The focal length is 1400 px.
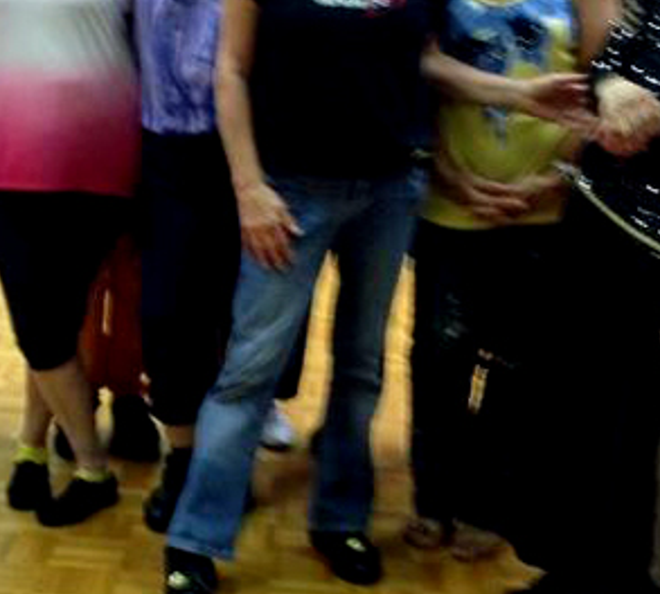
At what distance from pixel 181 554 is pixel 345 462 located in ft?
1.16

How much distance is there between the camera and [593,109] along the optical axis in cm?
231

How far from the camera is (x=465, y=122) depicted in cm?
243

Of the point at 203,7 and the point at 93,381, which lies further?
the point at 93,381

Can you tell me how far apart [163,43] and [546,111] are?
0.65 metres

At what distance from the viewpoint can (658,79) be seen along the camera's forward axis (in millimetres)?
2177

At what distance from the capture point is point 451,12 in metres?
2.38

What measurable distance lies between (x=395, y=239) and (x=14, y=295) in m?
0.70

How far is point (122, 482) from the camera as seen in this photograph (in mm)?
2971

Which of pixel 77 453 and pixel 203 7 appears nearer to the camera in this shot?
pixel 203 7

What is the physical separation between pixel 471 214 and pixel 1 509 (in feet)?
3.70

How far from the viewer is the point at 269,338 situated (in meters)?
2.38

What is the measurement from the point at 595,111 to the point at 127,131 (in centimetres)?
80

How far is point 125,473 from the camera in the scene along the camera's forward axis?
301 cm

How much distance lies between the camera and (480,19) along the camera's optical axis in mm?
2357

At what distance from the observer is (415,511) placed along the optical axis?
2.82 metres

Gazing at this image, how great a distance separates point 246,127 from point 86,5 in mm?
372

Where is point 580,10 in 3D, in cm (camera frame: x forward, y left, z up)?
(235, -41, 48)

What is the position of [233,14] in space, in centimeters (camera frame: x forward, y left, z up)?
(222, 15, 45)

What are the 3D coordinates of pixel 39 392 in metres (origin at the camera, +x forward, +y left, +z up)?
(2.74, 0.57, -0.19)
